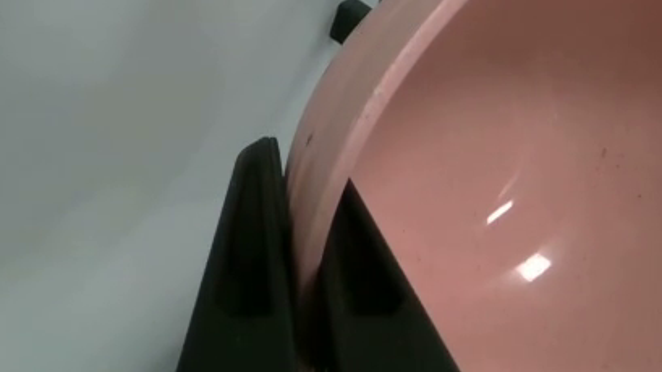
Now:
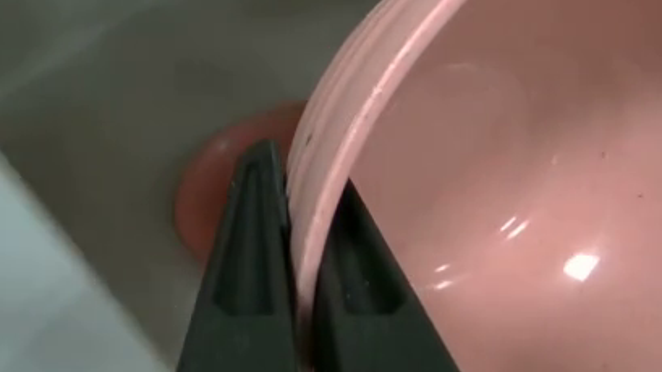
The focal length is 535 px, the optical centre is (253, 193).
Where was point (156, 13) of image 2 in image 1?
out of view
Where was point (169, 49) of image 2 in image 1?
out of view
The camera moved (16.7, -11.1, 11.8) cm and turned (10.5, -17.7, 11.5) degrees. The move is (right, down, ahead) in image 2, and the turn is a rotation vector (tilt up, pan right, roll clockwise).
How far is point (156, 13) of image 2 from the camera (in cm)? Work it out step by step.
Same point in image 1: out of view, so can't triangulate
Depth by eye: about 62.3 cm
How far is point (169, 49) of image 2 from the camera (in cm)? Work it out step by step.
Same point in image 1: out of view, so can't triangulate
Depth by eye: about 56.8 cm
